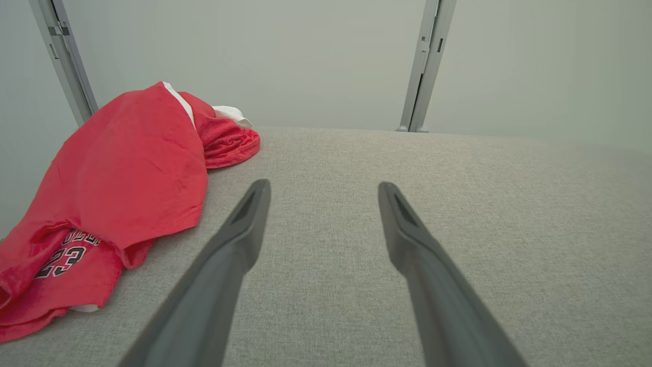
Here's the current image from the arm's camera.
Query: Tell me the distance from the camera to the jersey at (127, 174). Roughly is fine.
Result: 0.27 m.
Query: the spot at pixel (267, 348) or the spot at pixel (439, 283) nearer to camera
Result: The spot at pixel (439, 283).
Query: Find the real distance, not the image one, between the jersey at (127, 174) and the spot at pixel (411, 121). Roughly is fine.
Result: 0.80 m.
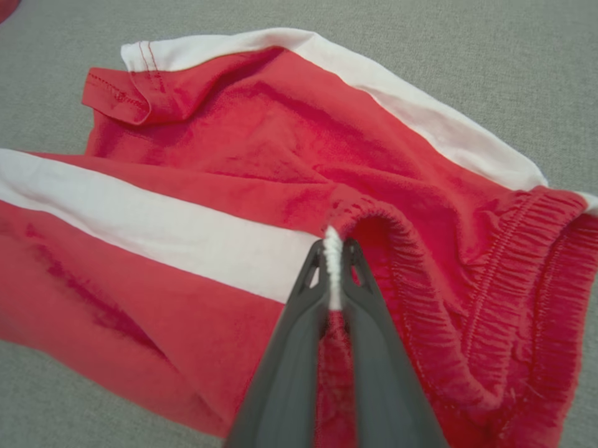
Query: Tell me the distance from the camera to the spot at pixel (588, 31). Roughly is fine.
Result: 0.20 m.
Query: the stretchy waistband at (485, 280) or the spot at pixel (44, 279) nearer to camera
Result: The stretchy waistband at (485, 280).
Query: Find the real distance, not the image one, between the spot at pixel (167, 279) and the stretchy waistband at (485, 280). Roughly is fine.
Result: 0.13 m.
